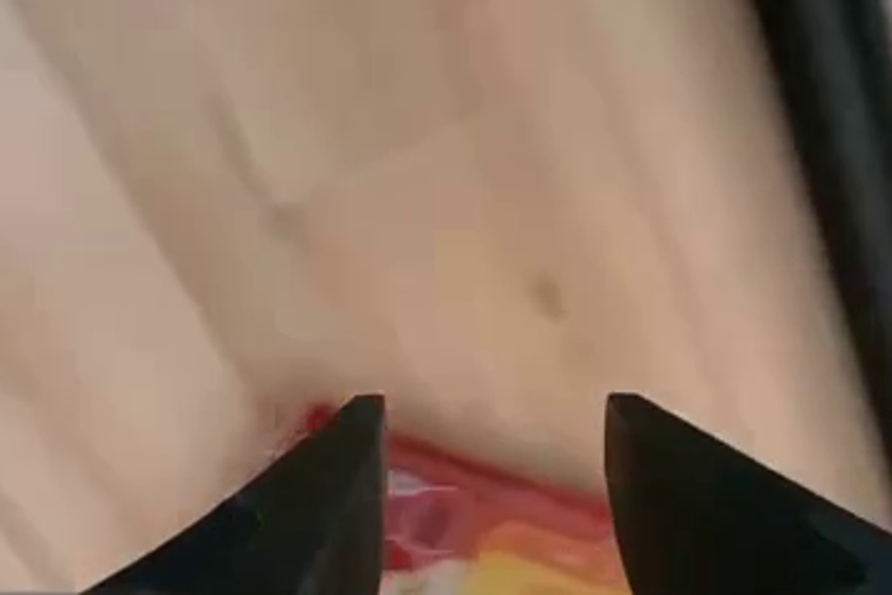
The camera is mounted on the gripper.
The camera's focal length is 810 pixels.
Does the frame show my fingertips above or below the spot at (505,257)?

below

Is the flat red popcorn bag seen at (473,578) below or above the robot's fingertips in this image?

below

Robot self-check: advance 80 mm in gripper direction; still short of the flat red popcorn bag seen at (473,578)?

no

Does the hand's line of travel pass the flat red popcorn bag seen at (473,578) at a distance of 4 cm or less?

no

